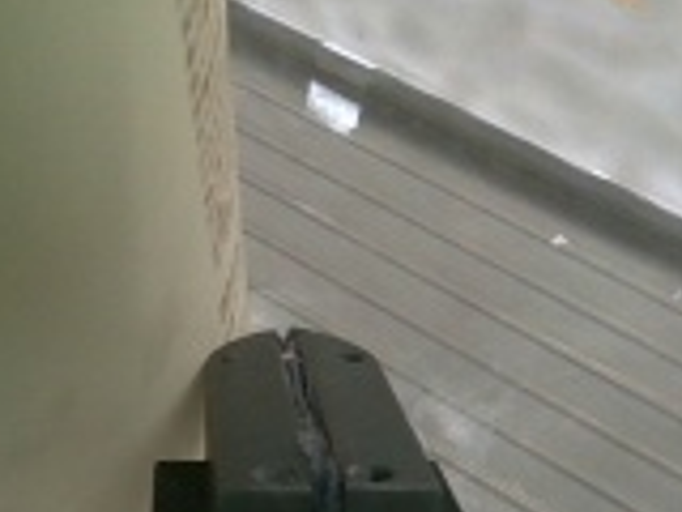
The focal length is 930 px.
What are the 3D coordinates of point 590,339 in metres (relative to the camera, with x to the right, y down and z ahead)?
(0.047, 0.016, 0.185)

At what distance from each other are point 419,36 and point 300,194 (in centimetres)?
4.0

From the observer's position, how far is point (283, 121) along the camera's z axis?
0.21 metres

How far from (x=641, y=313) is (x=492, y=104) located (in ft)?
0.17

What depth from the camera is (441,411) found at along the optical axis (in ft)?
0.58

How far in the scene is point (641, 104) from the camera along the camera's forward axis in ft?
0.60

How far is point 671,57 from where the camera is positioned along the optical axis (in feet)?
0.56

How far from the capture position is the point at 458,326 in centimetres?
18.5

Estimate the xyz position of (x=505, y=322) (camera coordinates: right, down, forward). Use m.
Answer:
(0.031, 0.013, 0.186)

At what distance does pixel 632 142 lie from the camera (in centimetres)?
19.1

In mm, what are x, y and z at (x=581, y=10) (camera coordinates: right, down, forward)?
(41, -42, 174)

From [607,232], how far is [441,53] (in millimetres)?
49

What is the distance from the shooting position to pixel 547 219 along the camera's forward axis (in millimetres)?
197

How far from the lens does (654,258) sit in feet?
0.64

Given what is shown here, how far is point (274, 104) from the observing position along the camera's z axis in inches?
8.20

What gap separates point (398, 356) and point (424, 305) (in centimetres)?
1.2
